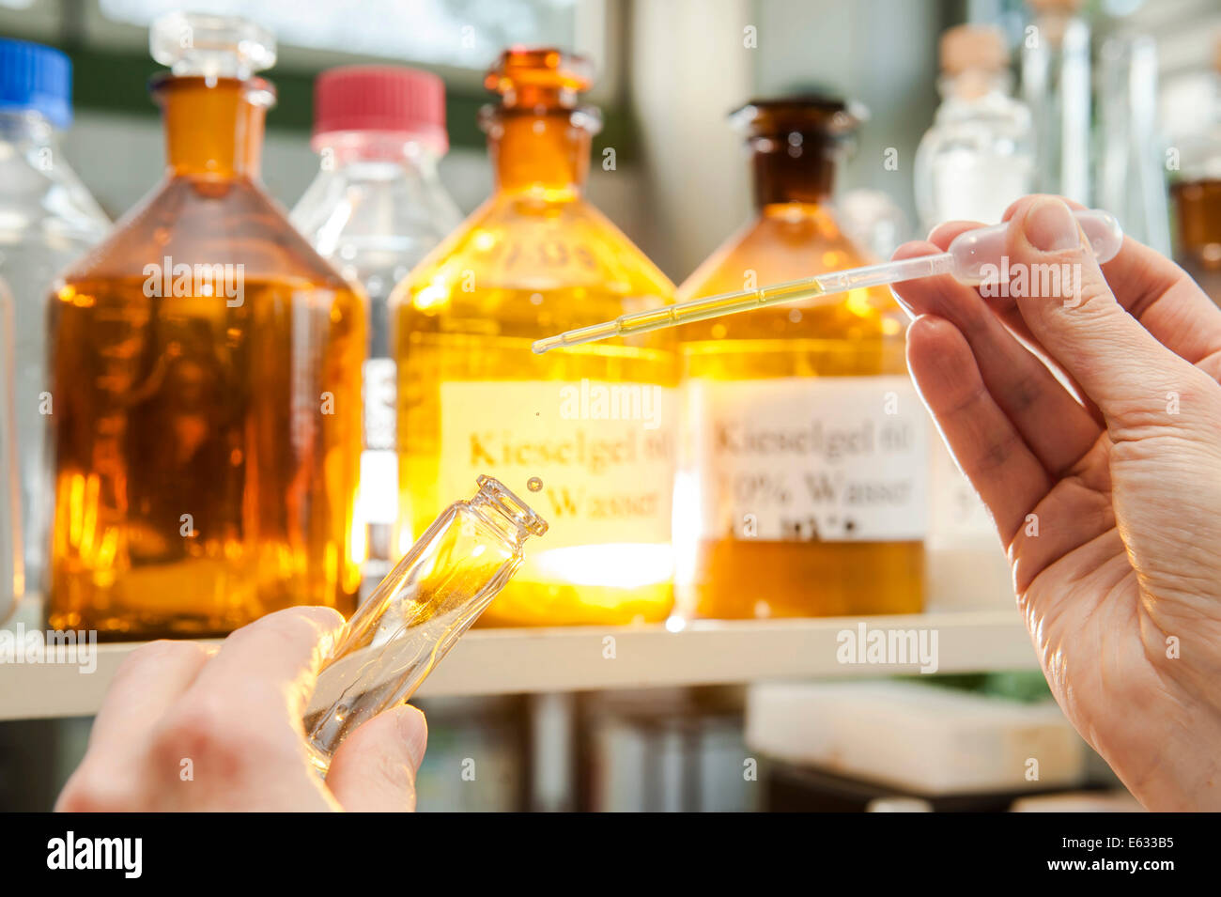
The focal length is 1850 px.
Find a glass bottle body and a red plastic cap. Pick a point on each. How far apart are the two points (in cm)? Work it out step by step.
Glass bottle body: pixel (553, 392), depth ~ 73.6 cm
Red plastic cap: pixel (379, 105), depth ~ 78.1 cm
Offset in the image plane ~ 14.3 cm
Depth offset = 78.1 - 73.6 = 4.5 cm
Distance = sqrt(offset in the image plane**2 + depth offset**2) = sqrt(14.3**2 + 4.5**2) = 15.0 cm
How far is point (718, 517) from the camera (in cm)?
78.7
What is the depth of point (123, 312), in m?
0.694
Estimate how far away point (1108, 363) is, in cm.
65.3
